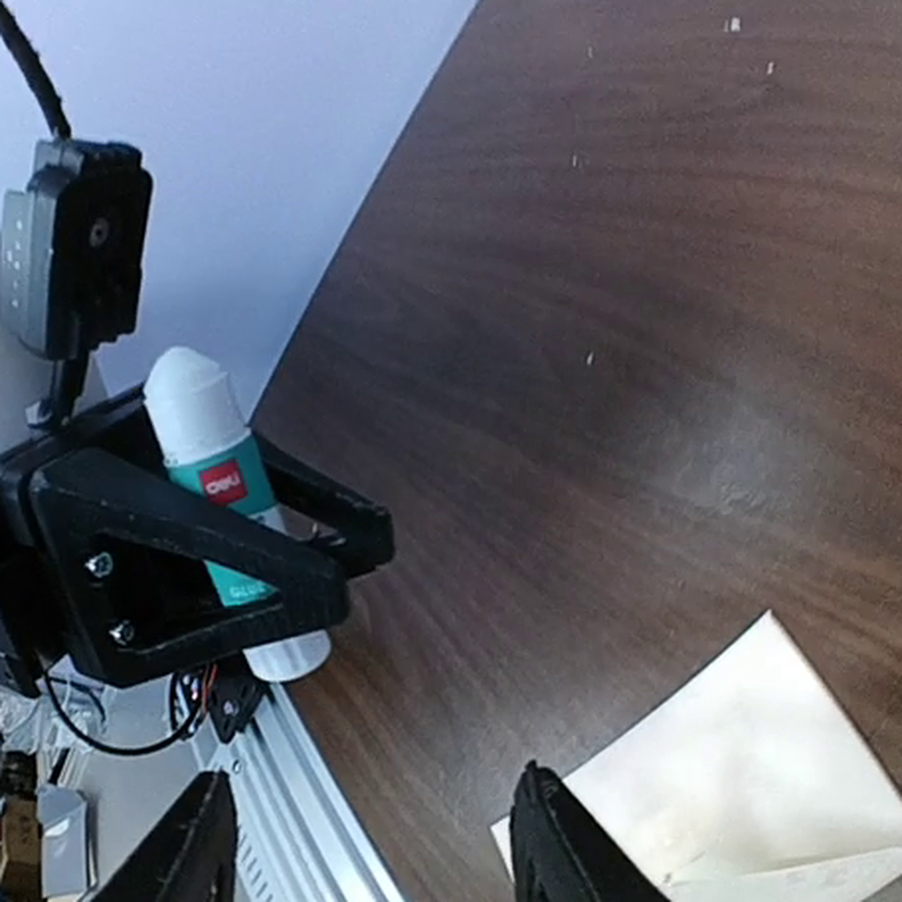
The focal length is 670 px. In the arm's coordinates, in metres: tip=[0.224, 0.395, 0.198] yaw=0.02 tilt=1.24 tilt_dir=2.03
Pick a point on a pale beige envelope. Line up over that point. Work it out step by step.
Pale beige envelope: at (746, 796)
Spot straight below the gripper: (786, 781)
Offset right in the image ≈ -0.016 m
Offset up in the image ≈ -0.002 m
Image right, in the arm's axes = (cos(yaw), sin(yaw)) = (cos(0.02), sin(0.02)) = (1.000, 0.020)
Image up, in the arm's axes = (-sin(yaw), cos(yaw)) = (-0.020, 1.000)
Move = offset right · image right + offset up · image up = -0.016 · (1.000, 0.020) + (-0.002) · (-0.020, 1.000) = (-0.016, -0.002) m
Goal = tip + move = (0.224, 0.395) + (-0.016, -0.002) = (0.208, 0.393) m
Length of the move = √((-0.016)² + (-0.002)²) = 0.016 m
Lined up before moving (within 0.02 m)? 0.016 < 0.02, so yes
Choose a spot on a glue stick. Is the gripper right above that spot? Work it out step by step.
Glue stick: at (210, 451)
Spot straight below the gripper: (786, 781)
Offset right in the image ≈ -0.038 m
Offset up in the image ≈ 0.080 m
Image right, in the arm's axes = (cos(yaw), sin(yaw)) = (cos(0.02), sin(0.02)) = (1.000, 0.020)
Image up, in the arm's axes = (-sin(yaw), cos(yaw)) = (-0.020, 1.000)
Move = offset right · image right + offset up · image up = -0.038 · (1.000, 0.020) + 0.080 · (-0.020, 1.000) = (-0.040, 0.079) m
Goal = tip + move = (0.224, 0.395) + (-0.040, 0.079) = (0.184, 0.474) m
Length of the move = √((-0.040)² + 0.079²) = 0.089 m
Lined up (within 0.02 m)? 0.089 ≥ 0.02, so no
